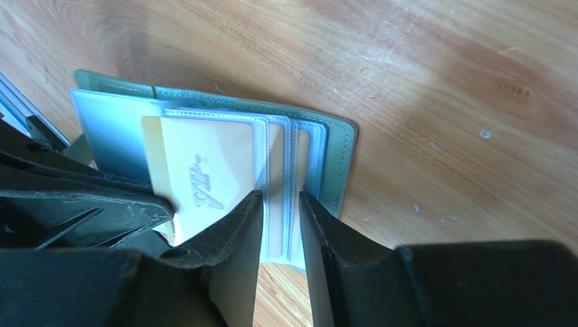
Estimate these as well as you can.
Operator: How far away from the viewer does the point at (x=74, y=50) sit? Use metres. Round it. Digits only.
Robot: 0.24
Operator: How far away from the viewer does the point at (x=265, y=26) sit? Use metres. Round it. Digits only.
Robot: 0.13
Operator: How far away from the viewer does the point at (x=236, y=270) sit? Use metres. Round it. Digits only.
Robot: 0.08
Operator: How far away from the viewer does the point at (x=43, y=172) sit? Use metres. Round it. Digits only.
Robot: 0.15
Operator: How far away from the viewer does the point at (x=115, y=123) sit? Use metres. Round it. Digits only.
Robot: 0.16
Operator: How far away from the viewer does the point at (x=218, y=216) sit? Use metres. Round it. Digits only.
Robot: 0.16
